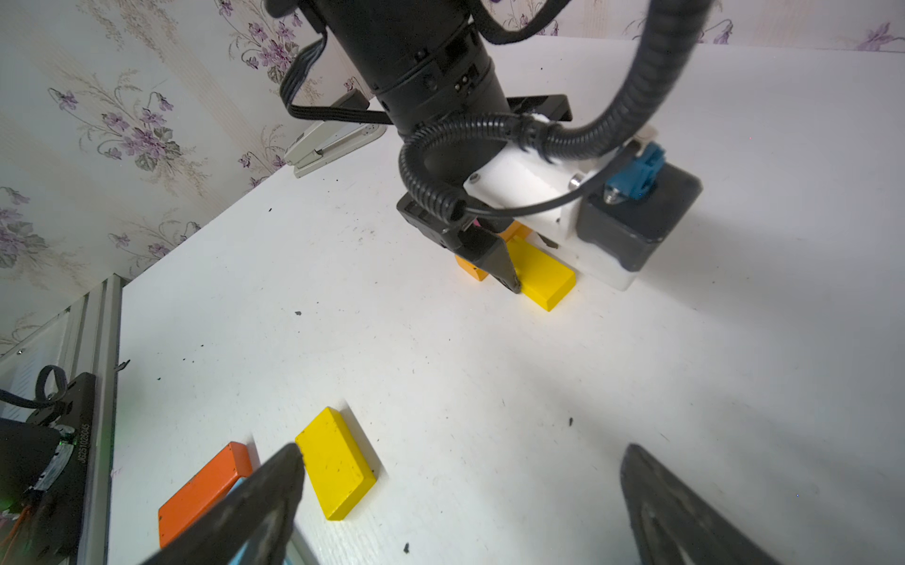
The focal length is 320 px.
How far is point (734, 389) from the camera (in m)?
0.172
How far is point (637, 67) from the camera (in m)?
0.069
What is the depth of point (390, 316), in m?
0.276
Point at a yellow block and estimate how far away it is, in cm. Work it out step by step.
Location: (341, 475)
Endpoints: (310, 423), (354, 505)
Span in pixels = √((354 − 310)² + (505 − 423)²) = 93 px
Real span ≈ 6.0 cm
Distance from the camera = focal length × real span ÷ span in pixels = 320 × 6.0 ÷ 93 = 20.6 cm
